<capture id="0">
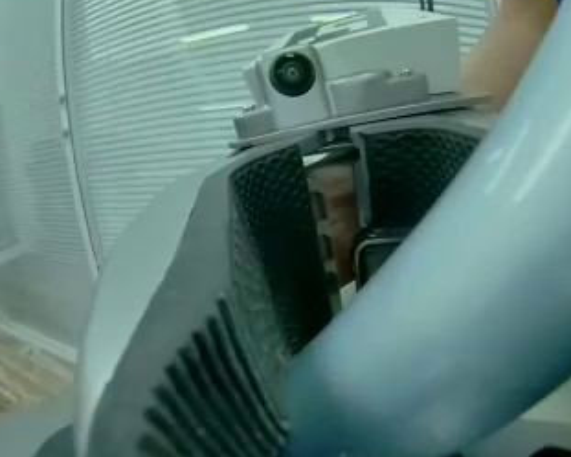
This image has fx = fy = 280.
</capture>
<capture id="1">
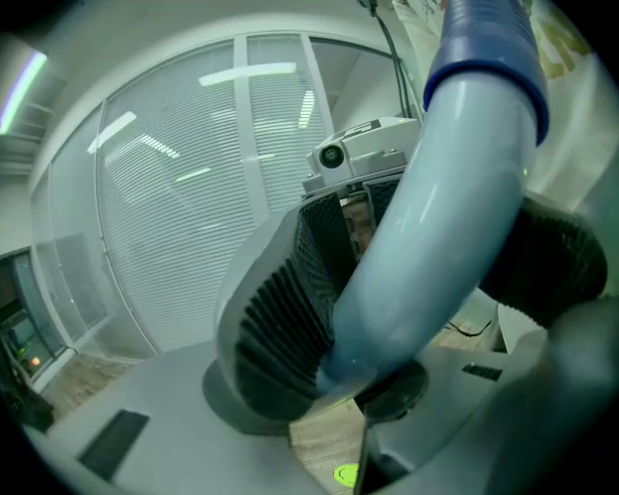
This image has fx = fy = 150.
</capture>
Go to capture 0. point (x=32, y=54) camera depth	67 centimeters
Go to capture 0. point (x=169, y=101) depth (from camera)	68 centimeters
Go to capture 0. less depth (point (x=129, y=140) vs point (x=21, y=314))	point (x=129, y=140)
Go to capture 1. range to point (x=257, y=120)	68 centimeters
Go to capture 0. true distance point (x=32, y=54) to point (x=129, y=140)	60 centimeters
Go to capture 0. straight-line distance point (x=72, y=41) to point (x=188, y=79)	48 centimeters
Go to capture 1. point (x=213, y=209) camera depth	76 centimeters
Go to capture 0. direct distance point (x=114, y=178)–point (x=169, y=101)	32 centimeters
